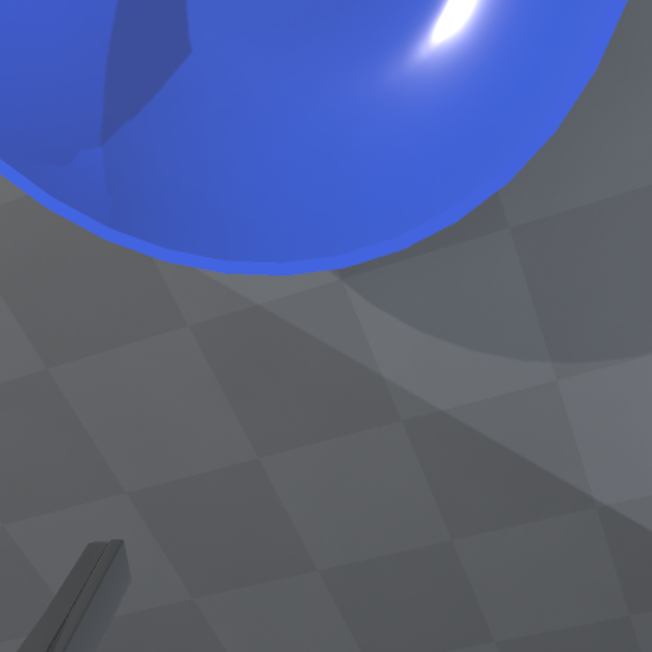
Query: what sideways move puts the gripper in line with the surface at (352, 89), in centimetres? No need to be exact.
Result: Close to 2 centimetres to the left.
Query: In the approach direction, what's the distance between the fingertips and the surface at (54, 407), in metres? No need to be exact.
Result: 0.11 metres or so.
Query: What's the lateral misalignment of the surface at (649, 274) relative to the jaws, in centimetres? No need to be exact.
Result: Probably 5 centimetres to the right.
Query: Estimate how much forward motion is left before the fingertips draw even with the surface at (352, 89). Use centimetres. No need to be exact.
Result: Approx. 10 centimetres.
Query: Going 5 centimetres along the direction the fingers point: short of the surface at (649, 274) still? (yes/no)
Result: Yes
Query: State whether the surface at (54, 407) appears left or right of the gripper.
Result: The answer is left.
